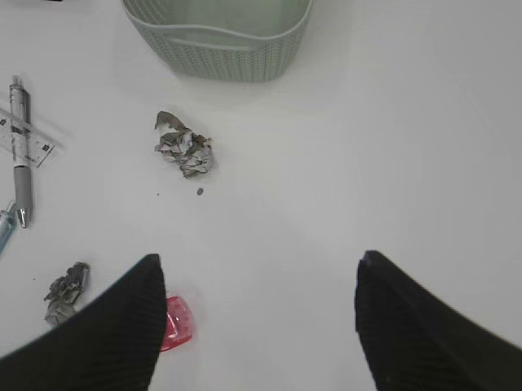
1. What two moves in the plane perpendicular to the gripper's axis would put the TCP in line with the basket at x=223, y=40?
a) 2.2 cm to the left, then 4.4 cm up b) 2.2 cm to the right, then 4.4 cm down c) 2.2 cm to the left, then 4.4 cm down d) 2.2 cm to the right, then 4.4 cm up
a)
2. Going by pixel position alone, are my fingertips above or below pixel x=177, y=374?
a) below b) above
b)
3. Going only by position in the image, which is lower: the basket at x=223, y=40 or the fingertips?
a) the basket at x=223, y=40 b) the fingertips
b)
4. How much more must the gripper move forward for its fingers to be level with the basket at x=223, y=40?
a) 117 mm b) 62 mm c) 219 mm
c)
